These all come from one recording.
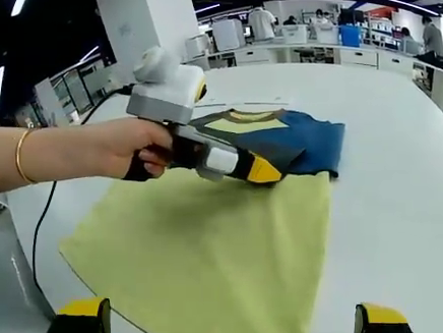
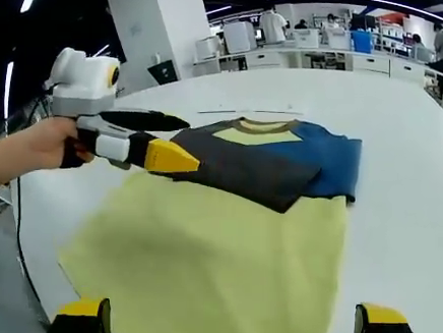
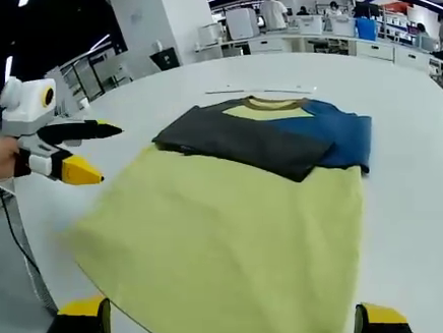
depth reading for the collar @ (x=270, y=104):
40.8cm
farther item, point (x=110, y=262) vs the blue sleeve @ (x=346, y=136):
The blue sleeve @ (x=346, y=136)
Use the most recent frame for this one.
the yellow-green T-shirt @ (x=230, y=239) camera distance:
18.9cm
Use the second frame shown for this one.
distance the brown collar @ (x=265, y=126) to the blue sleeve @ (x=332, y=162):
17.2cm
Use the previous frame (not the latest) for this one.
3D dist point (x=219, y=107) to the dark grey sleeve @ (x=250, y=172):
34.7cm
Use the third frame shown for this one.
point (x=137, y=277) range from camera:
17.7cm
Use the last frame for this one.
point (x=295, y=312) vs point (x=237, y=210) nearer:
Point (x=295, y=312)
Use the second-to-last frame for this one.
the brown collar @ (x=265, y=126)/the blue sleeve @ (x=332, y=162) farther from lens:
The brown collar
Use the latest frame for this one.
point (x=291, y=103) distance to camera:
38.8cm
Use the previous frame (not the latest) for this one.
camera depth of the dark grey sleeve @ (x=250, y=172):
29.7cm
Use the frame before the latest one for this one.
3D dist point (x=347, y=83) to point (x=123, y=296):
83.0cm
